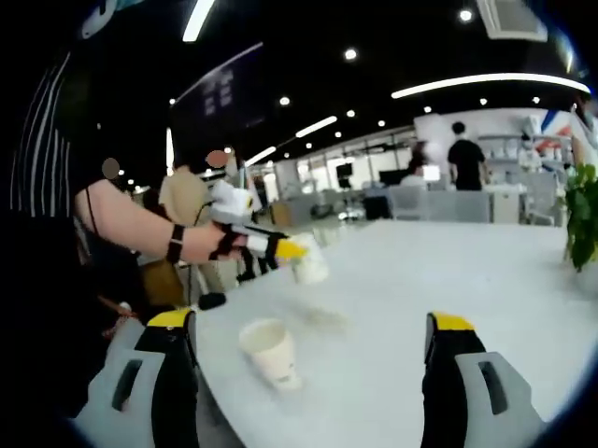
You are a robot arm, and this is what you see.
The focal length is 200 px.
Question: What distance is the table seen at column 448, row 271 from the camera at?
Answer: Estimated at 1.6ft.

Question: Find the real distance, not the image one, between the table seen at column 448, row 271 and the spot at pixel column 443, row 318.
Answer: It's about 1.7ft.

Question: Say the depth of the spot at pixel column 354, row 220.
Answer: Maybe 16.0ft.

Question: Work out which of the spot at pixel column 321, row 349 and the spot at pixel column 375, row 169 is closer to the camera.
Answer: Should be the spot at pixel column 321, row 349.

Question: How far from the camera would you say the spot at pixel column 340, row 210 is?
Answer: Close to 18.7ft.

